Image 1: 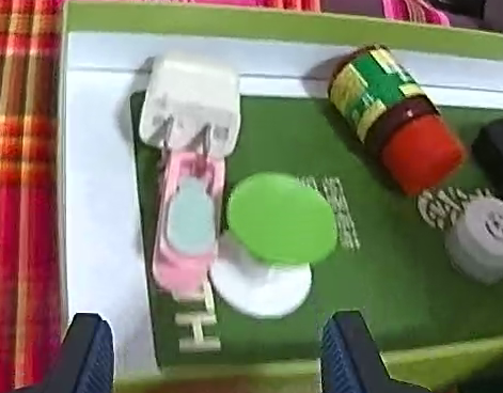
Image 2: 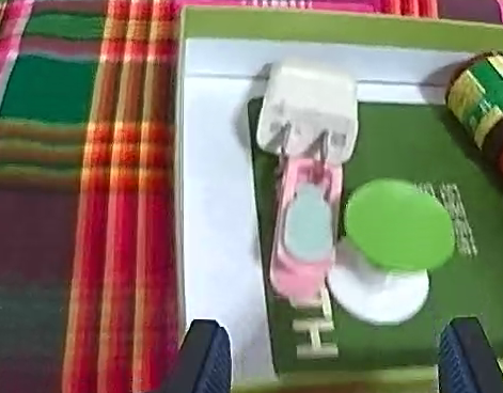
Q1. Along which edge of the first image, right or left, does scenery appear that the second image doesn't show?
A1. right

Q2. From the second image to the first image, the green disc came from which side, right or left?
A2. right

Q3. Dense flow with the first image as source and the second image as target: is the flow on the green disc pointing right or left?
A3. right

